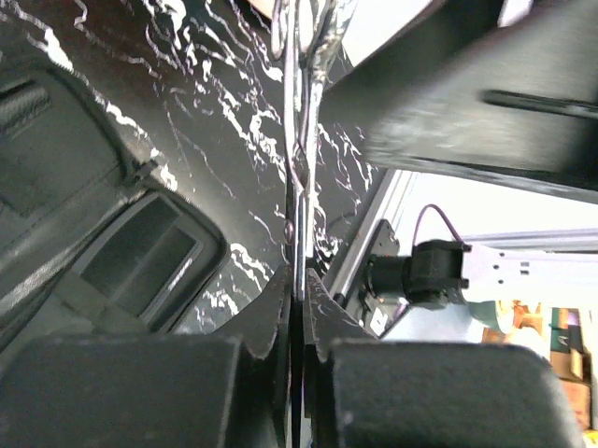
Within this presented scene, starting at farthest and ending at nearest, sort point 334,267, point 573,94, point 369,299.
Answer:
point 369,299 > point 334,267 > point 573,94

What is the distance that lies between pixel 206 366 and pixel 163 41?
0.376 m

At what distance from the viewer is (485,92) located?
100mm

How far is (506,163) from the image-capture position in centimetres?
11.1

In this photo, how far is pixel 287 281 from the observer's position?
0.121 m

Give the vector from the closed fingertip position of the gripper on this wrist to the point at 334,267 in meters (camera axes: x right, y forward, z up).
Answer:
(0.049, 0.361, -0.037)

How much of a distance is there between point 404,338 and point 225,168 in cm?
45.6

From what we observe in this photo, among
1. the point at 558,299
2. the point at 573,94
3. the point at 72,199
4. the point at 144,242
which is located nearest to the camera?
the point at 573,94

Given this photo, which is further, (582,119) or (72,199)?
(72,199)

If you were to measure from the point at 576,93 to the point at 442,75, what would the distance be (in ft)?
0.131

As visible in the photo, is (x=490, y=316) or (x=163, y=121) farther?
(x=490, y=316)

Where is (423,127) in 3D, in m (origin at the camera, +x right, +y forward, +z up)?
(0.035, 0.104, 0.029)

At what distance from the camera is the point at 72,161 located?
26.5 centimetres

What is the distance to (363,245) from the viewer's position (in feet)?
1.826

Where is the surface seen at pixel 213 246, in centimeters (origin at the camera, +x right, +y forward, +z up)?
(-7.6, 31.9, -1.7)

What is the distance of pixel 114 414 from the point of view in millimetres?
30

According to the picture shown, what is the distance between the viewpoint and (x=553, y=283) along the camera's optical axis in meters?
0.396

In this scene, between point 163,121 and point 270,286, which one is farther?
point 163,121

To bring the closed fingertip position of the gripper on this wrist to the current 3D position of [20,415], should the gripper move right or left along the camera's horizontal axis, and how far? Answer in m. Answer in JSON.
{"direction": "left", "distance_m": 0.021}

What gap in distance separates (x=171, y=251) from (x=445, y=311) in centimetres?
67.9

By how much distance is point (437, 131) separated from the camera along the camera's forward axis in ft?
0.342

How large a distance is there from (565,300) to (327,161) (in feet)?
1.073

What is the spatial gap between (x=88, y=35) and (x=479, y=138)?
31.3 centimetres

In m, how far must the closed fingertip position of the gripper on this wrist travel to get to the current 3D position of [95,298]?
0.182

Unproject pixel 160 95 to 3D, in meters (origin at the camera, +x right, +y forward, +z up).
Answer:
(-0.128, 0.330, 0.120)

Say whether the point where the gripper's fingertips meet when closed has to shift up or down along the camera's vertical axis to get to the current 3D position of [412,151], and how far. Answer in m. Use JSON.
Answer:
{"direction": "up", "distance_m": 0.042}

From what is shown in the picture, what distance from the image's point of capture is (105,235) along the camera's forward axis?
27.2cm
